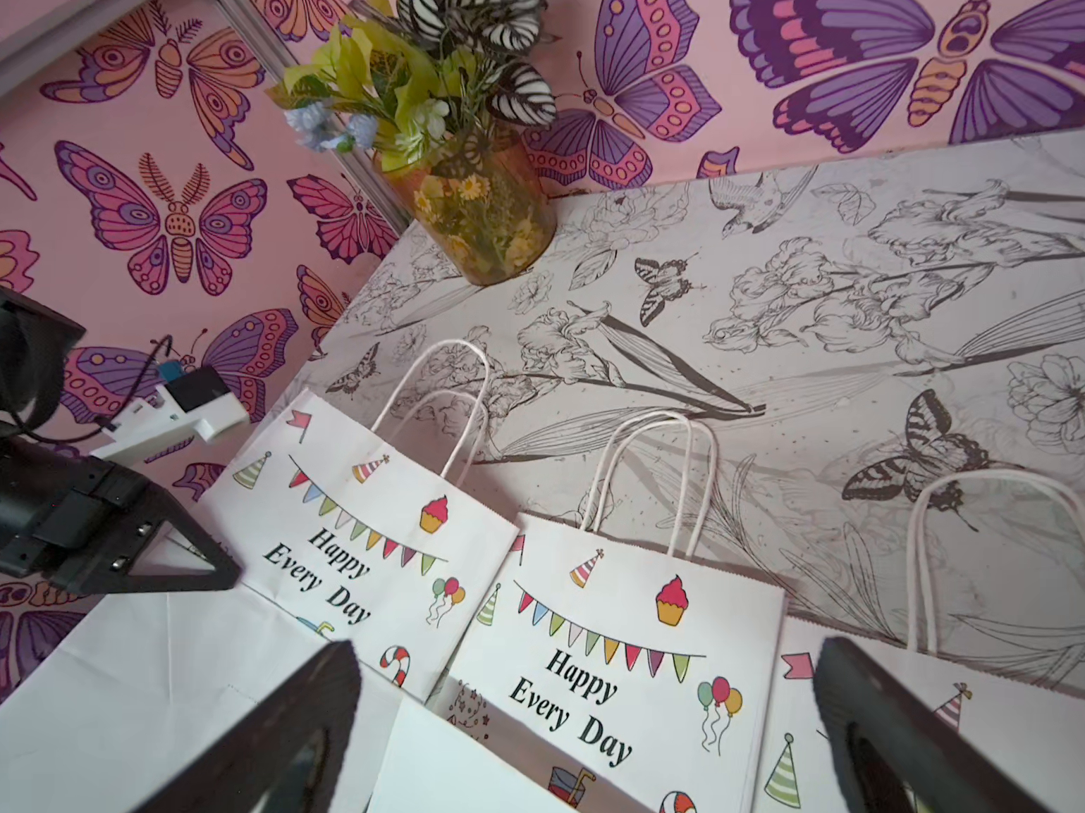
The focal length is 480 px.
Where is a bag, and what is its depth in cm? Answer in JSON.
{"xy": [617, 651], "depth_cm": 29.9}
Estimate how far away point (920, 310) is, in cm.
34.6
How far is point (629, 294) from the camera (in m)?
0.487
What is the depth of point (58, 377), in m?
0.293
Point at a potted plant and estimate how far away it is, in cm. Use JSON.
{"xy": [419, 87], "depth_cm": 46.5}
